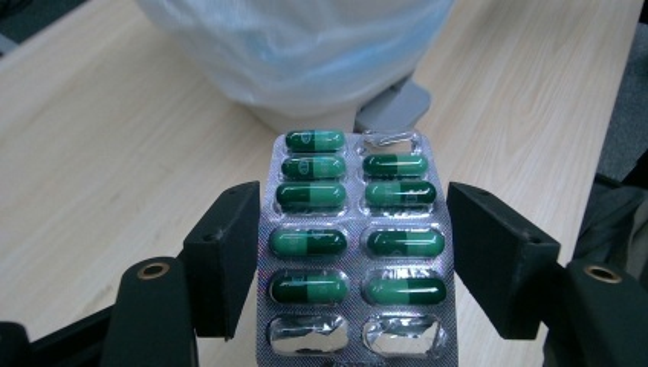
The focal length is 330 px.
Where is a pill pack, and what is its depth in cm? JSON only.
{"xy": [356, 289], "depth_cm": 8.2}
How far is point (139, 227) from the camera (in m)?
0.271
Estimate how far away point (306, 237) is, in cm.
8.3
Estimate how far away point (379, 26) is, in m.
0.194
